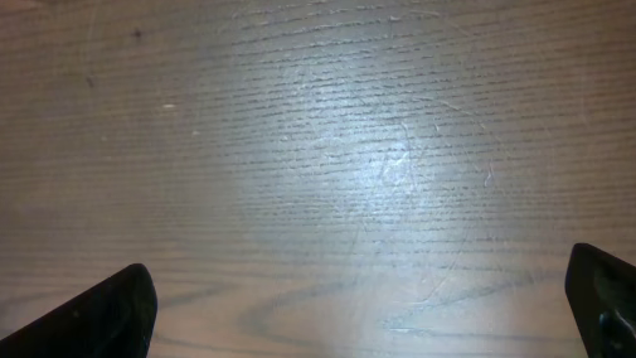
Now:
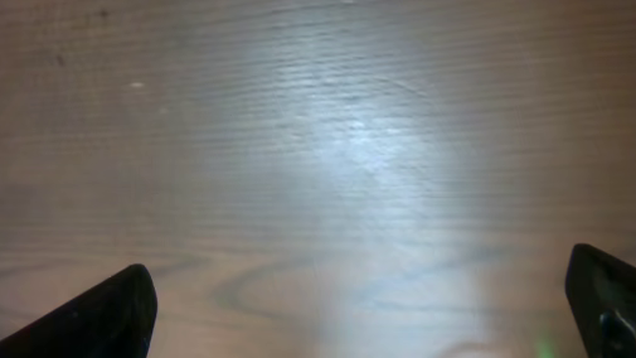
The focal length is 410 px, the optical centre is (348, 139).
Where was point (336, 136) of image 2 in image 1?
[374, 157]
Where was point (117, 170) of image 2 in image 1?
[145, 194]
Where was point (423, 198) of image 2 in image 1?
[464, 221]
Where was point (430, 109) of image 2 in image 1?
[475, 128]
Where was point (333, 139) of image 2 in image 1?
[370, 160]
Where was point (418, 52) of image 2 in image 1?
[465, 70]
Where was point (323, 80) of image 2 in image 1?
[362, 99]
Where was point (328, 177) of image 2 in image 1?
[364, 199]
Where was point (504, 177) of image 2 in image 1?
[551, 198]
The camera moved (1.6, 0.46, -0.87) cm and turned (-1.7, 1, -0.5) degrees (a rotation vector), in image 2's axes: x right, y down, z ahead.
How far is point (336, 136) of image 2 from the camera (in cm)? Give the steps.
Same point in image 1: (374, 157)
Lens distortion: small
Corrected for the turn = (374, 157) rotated by (1.7, -1, 0.5) degrees = (367, 145)
Parallax in x = 367 - 336 = 31 px
Pixels from centre = 367 - 348 = 19 px
Depth = (focal length * move right - pixels from centre * move ahead) / parallax = (410 * 1.6 - 19 * (-0.87)) / 31 = (656 - (-16.53)) / 31 = 672.53 / 31 = 21.7 cm
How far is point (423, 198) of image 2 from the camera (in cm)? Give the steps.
Same point in image 1: (464, 221)
Lens distortion: small
Corrected for the turn = (464, 221) rotated by (1.7, -1, 0.5) degrees = (455, 209)
Parallax in x = 455 - 423 = 32 px
Pixels from centre = 455 - 348 = 107 px
Depth = (focal length * move right - pixels from centre * move ahead) / parallax = (410 * 1.6 - 107 * (-0.87)) / 32 = (656 - (-93.09)) / 32 = 749.09 / 32 = 23.4 cm
